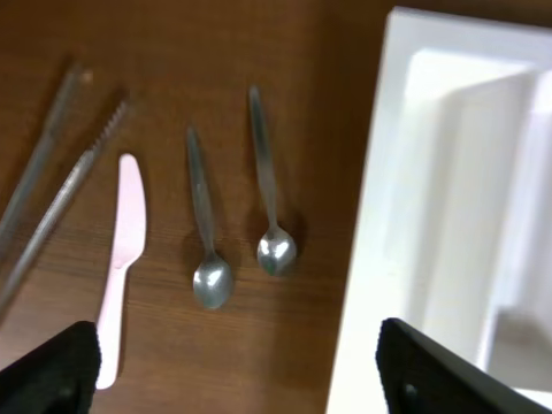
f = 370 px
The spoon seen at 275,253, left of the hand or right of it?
Right.
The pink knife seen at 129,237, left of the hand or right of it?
Left.
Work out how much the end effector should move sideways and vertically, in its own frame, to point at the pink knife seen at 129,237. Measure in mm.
Left by 81 millimeters, down by 67 millimeters.
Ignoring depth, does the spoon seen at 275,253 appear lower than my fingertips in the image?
No.
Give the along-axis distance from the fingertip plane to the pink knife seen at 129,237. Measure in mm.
164 millimeters.
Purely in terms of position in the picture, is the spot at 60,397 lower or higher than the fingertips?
Lower.
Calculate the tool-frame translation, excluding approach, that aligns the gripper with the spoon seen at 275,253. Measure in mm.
Right by 25 millimeters, down by 77 millimeters.
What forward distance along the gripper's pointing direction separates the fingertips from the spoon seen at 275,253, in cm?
15.9 centimeters.
